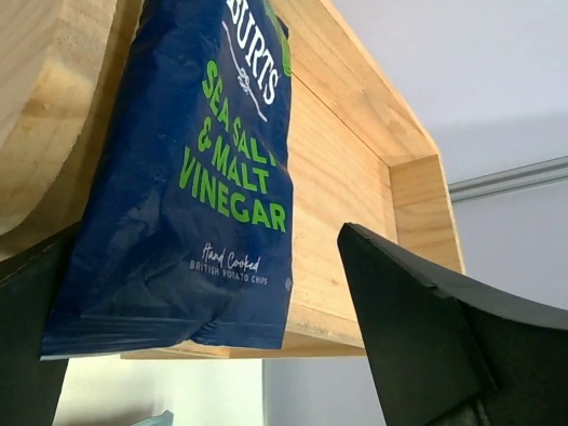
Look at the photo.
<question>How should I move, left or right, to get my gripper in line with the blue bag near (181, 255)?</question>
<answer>Going by the photo, left.</answer>
